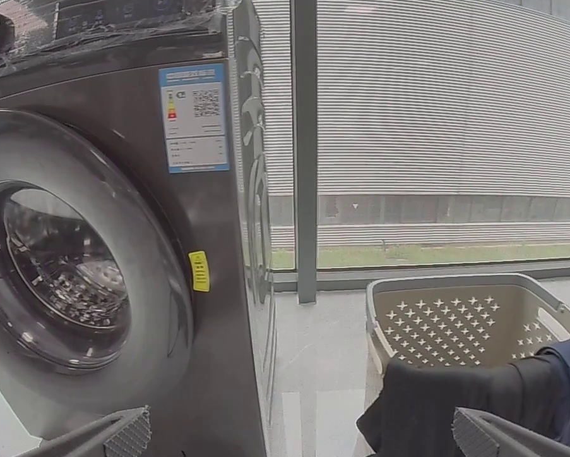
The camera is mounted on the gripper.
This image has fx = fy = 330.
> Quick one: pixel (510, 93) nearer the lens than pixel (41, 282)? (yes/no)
no
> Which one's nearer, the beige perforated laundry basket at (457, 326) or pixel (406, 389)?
Going with pixel (406, 389).
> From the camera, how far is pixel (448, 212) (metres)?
1.210 m from the camera.
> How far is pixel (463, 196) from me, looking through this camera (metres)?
1.186 m, roughly.
